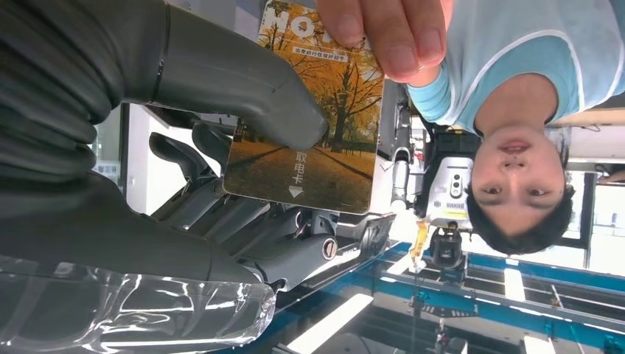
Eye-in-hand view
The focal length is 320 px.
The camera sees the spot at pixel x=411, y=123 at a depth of 2.01 metres.
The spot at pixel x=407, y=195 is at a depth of 2.00 metres.
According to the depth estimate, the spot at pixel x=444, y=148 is 1.90 metres from the camera.
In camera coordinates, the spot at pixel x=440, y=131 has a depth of 1.90 metres.
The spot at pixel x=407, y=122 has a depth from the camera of 1.99 metres.
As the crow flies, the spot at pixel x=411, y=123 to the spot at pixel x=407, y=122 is 0.04 metres.
